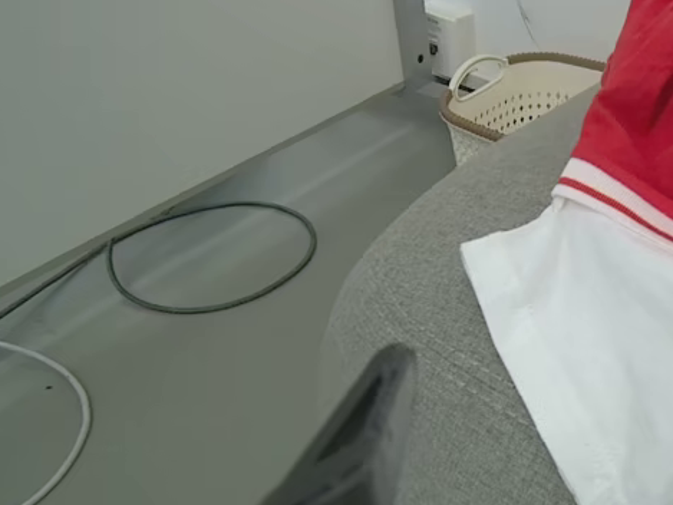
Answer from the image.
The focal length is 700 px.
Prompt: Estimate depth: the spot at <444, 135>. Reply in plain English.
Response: The spot at <444, 135> appears at a camera distance of 1.047 meters.

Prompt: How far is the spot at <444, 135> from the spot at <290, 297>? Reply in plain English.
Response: Measured in 3D, the distance from the spot at <444, 135> to the spot at <290, 297> is 0.412 meters.

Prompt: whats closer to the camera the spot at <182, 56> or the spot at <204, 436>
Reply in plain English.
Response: Comparing the spot at <182, 56> and the spot at <204, 436>, the smaller distance from the camera belongs to the spot at <204, 436>.

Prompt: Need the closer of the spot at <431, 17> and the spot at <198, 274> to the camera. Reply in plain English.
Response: Of the spot at <431, 17> and the spot at <198, 274>, the shallower in depth is the spot at <198, 274>.

